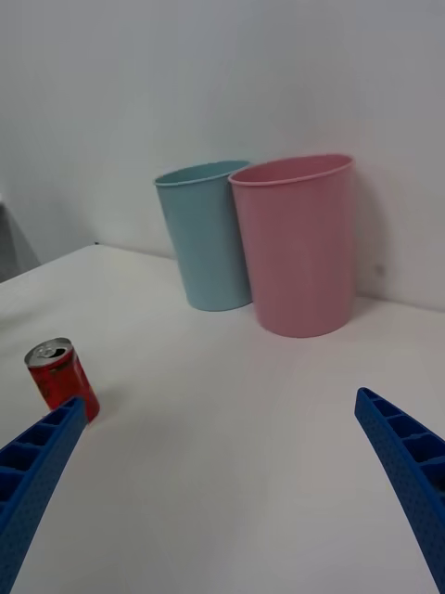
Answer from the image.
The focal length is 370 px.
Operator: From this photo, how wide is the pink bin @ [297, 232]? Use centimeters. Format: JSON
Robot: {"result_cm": 14.5}
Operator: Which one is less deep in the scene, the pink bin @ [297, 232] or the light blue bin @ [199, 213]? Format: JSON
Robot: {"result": "pink bin"}
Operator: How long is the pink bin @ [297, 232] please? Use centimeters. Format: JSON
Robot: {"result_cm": 26.3}
